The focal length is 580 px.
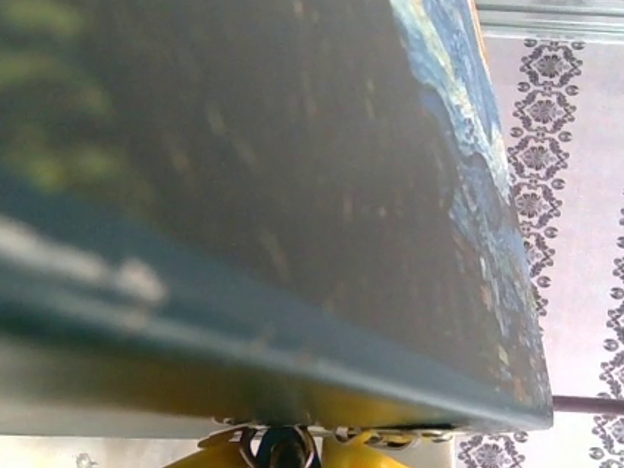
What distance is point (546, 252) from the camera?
693 millimetres

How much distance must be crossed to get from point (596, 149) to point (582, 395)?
28.8 centimetres

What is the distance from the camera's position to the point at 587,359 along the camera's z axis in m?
0.66

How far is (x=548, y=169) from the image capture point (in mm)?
716

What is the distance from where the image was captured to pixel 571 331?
66.7 cm

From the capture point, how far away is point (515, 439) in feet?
2.13

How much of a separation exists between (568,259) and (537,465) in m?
0.24

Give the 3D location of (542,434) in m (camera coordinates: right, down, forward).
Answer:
(0.256, 0.224, 0.645)

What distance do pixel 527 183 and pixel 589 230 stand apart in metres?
0.09

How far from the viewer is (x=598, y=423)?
640mm

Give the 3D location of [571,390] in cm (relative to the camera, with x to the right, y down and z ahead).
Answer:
(29.0, 17.6, 65.2)

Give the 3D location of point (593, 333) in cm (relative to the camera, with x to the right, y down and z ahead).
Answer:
(31.7, 11.3, 66.2)

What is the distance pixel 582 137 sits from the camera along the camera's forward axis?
2.351 feet

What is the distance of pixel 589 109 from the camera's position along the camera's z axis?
0.72 metres

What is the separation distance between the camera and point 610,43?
0.73 meters
